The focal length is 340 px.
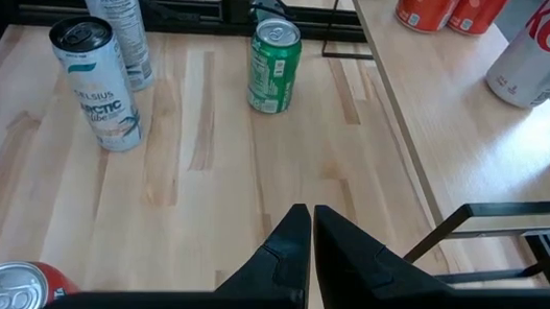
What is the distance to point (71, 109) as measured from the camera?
467mm

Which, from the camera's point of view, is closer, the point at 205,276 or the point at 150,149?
the point at 205,276

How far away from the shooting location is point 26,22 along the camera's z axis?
55.2 cm

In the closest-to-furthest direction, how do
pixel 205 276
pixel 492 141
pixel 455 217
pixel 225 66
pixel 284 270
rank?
pixel 284 270
pixel 455 217
pixel 492 141
pixel 205 276
pixel 225 66

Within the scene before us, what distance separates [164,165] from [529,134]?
413 millimetres

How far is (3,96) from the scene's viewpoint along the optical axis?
1.530 ft

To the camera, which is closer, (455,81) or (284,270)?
(284,270)

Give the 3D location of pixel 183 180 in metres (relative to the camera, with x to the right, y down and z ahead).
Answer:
(-0.114, 0.032, 0.424)

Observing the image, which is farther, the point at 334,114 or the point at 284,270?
the point at 334,114

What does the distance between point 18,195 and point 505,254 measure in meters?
0.590

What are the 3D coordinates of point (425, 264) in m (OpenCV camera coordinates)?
(0.180, 0.132, 0.395)

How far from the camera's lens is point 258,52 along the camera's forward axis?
42.2cm

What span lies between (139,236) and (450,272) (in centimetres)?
36.3

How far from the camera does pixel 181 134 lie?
46.5cm

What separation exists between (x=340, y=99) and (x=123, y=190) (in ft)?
1.120

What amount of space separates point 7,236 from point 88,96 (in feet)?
0.561

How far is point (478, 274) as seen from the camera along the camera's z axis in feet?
1.295

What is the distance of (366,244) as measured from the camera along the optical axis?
0.246 feet

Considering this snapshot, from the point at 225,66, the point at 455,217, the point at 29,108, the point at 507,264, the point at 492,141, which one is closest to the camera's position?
the point at 455,217

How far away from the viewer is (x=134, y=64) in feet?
1.514

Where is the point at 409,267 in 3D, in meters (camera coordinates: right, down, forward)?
(0.027, 0.022, 0.065)

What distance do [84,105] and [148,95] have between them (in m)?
0.138

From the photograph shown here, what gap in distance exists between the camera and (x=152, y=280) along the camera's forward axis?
35.1 cm
